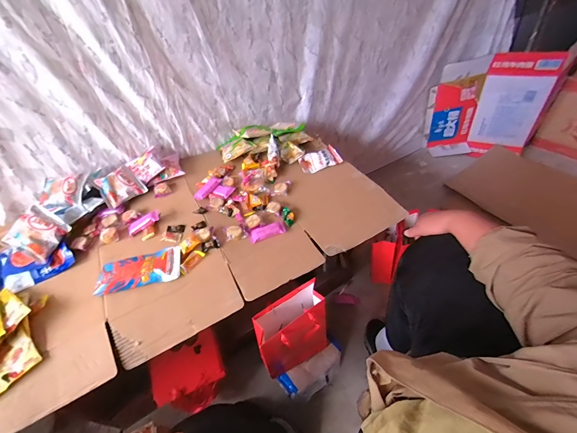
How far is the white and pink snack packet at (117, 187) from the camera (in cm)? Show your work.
Opposite edges: (106, 203), (144, 184)
Physical size ≈ 13.1 cm
Apparent size = √((144 − 106)² + (203 − 184)²) = 42 px
Focal length ≈ 280 px
Depth = focal length × physical size / apparent size = 280 × 13.1 / 42 = 87.3 cm
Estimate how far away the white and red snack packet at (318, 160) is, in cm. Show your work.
Opposite edges: (301, 167), (339, 153)
Physical size ≈ 13.5 cm
Apparent size = √((339 − 301)² + (167 − 153)²) = 40 px
Depth = focal length × physical size / apparent size = 280 × 13.5 / 40 = 94.5 cm
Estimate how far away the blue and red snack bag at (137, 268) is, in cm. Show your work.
Opposite edges: (97, 281), (181, 263)
Physical size ≈ 21.0 cm
Apparent size = √((181 − 97)² + (281 − 263)²) = 86 px
Depth = focal length × physical size / apparent size = 280 × 21.0 / 86 = 68.4 cm
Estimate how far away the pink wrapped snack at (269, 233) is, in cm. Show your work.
Opposite edges: (249, 238), (284, 225)
Physical size ≈ 10.2 cm
Apparent size = √((284 − 249)² + (238 − 225)²) = 37 px
Depth = focal length × physical size / apparent size = 280 × 10.2 / 37 = 77.2 cm
